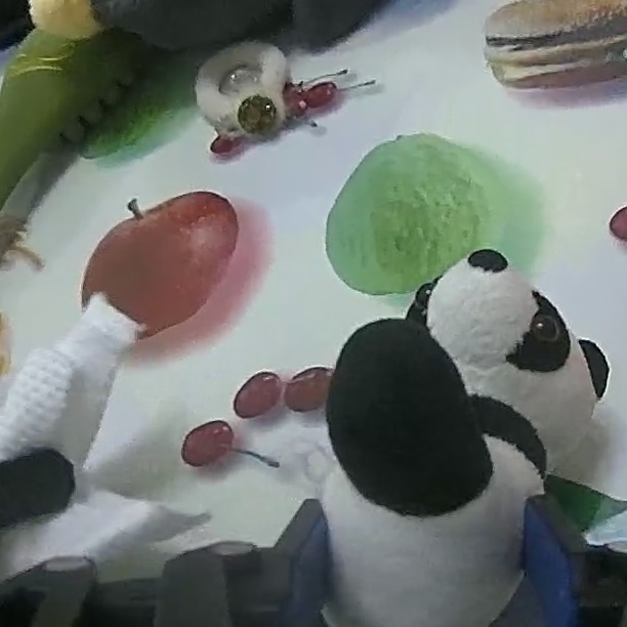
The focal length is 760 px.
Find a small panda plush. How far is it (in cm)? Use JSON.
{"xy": [429, 484], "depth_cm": 12.4}
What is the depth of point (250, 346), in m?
0.294
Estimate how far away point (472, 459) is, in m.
0.127
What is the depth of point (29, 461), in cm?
20.2
